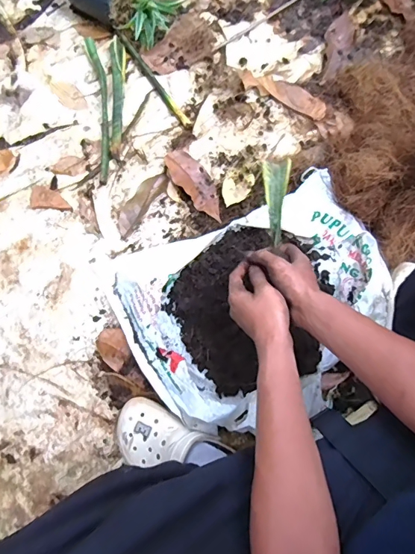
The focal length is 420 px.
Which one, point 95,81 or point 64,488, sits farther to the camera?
point 95,81

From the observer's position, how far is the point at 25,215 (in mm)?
743

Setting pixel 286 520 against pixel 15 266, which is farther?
pixel 15 266

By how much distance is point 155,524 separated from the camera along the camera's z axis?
0.354m

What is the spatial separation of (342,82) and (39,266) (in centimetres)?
65.8

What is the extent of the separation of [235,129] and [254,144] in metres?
0.053

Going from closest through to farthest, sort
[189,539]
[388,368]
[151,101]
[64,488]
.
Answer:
[189,539] < [388,368] < [64,488] < [151,101]

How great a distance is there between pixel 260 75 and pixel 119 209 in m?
0.394

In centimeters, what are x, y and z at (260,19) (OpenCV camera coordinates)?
(10.9, -53.3, 86.2)

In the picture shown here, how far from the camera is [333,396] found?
66.3cm

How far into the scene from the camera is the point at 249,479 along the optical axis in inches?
16.38

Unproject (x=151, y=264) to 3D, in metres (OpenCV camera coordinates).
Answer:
(-0.095, -0.021, 0.704)

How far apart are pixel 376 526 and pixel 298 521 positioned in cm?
7.9

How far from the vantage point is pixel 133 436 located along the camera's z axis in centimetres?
63.7

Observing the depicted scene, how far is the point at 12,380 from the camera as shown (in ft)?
2.275

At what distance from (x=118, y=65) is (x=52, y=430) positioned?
679mm

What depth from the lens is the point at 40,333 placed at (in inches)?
27.77

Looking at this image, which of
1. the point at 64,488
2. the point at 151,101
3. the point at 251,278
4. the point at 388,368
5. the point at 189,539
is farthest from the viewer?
the point at 151,101

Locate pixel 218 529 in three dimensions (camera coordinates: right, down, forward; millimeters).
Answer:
(10, 229, 377)

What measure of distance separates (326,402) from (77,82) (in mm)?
744

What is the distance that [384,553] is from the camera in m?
0.339

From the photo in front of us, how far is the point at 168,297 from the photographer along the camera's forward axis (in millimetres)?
719

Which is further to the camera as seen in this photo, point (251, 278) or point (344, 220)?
point (344, 220)
